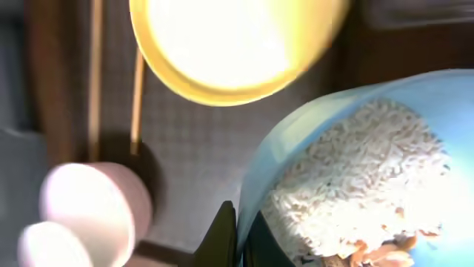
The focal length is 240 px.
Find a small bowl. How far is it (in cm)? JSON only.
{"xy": [94, 200], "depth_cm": 23.5}
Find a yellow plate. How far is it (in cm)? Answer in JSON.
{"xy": [227, 49], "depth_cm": 21.6}
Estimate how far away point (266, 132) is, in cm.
21.9
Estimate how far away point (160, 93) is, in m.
0.25
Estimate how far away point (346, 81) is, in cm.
19.2
